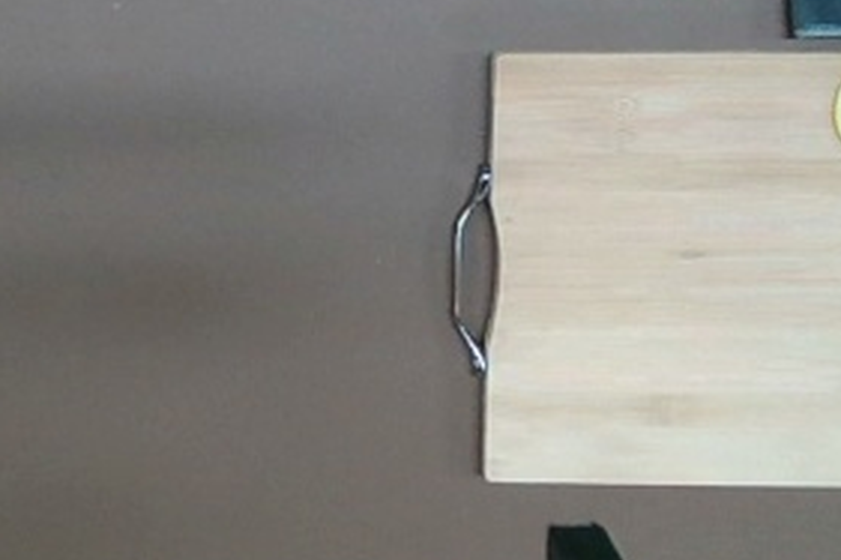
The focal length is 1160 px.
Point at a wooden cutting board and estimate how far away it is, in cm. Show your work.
Location: (719, 285)
Edge pixels: (802, 486), (809, 52)
Span in the image = √((809 - 802)² + (486 - 52)²) = 434 px
Real span ≈ 23.8 cm
Depth = focal length · real span / span in the image = 1160 · 23.8 / 434 = 63.6 cm
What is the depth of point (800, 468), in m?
0.630
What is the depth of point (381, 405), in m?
0.642
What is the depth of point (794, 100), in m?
0.601
